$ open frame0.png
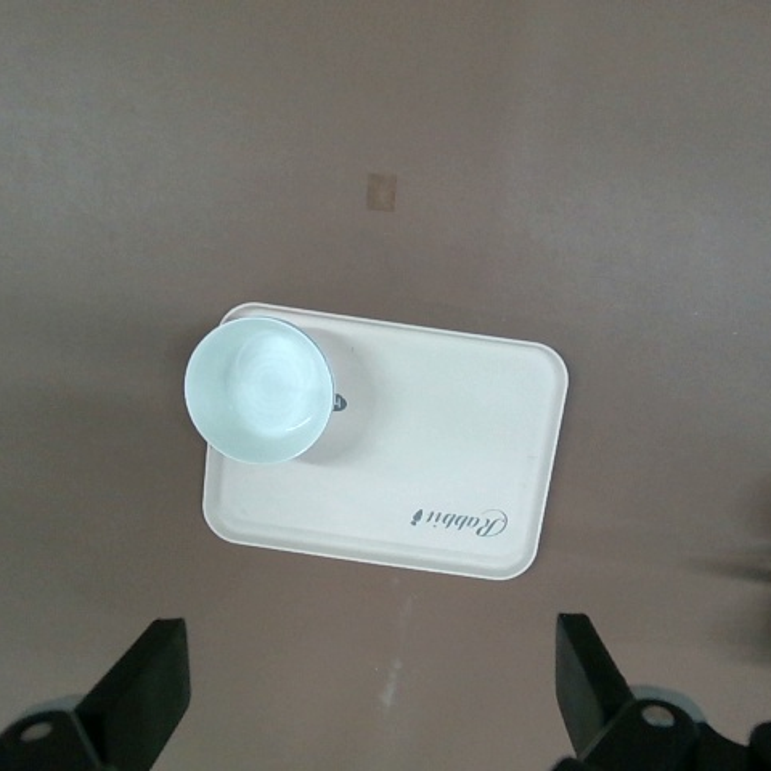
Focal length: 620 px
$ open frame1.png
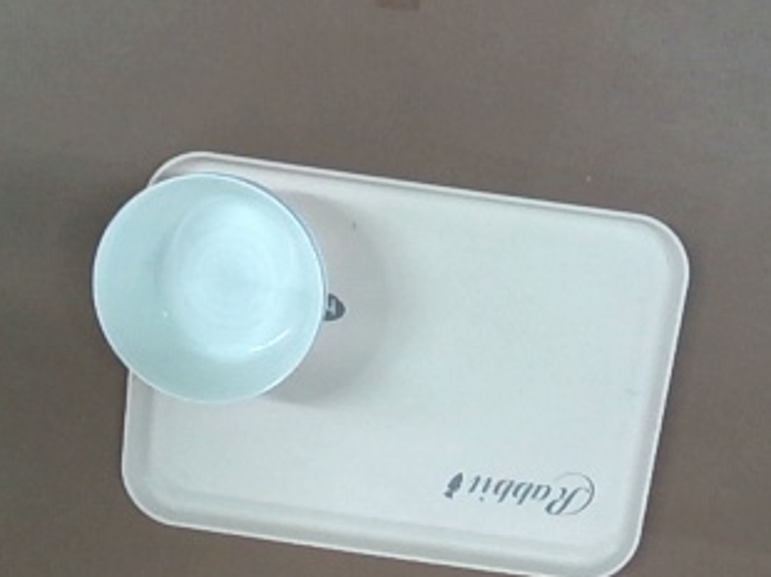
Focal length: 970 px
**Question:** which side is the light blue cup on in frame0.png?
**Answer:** Left

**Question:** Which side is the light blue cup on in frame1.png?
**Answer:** Left

